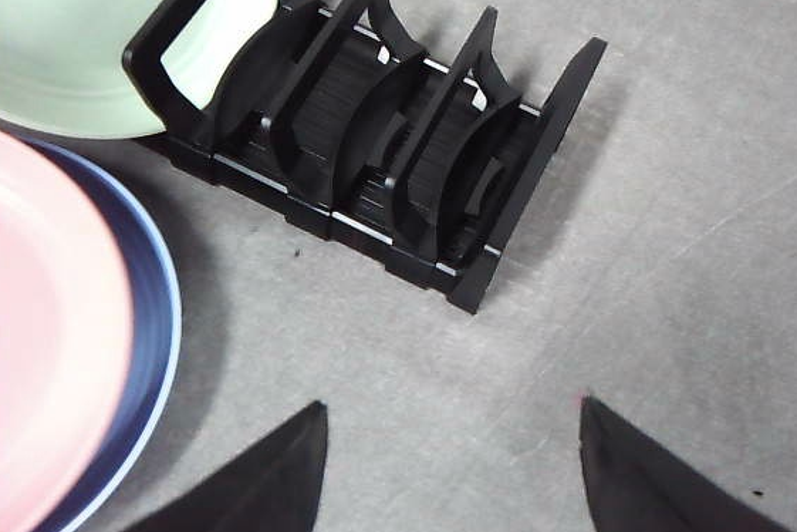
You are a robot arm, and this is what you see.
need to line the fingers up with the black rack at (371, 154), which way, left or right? left
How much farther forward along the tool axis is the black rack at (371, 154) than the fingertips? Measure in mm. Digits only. 224
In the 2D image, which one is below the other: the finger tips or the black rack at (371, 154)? the finger tips
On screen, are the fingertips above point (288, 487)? yes
